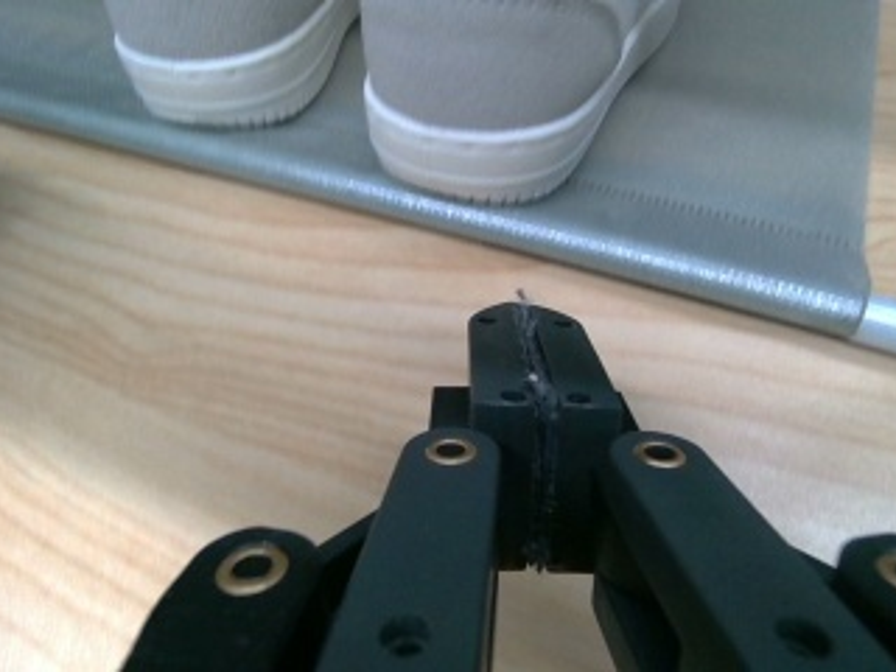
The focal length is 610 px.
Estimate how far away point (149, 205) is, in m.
0.175
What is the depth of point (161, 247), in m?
0.166
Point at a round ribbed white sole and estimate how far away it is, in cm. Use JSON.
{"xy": [245, 91], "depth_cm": 17.4}
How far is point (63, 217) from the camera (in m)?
0.175
